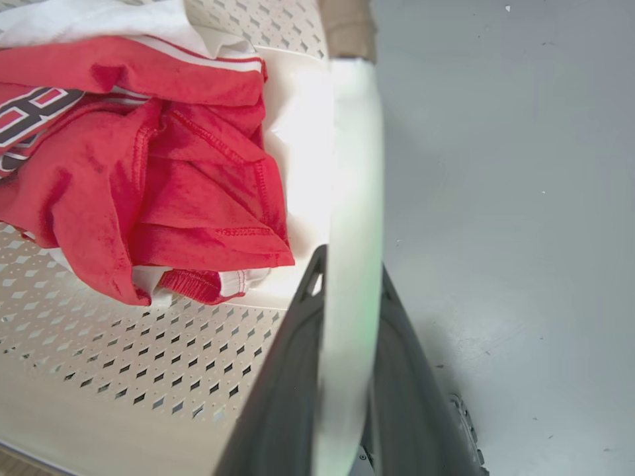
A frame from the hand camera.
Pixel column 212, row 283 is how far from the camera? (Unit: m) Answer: 0.23 m
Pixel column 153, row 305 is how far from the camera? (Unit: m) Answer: 0.24 m
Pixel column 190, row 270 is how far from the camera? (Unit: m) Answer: 0.23 m
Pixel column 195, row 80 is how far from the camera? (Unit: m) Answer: 0.19 m
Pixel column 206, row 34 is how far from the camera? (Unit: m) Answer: 0.20 m
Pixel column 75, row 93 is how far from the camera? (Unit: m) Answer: 0.19 m
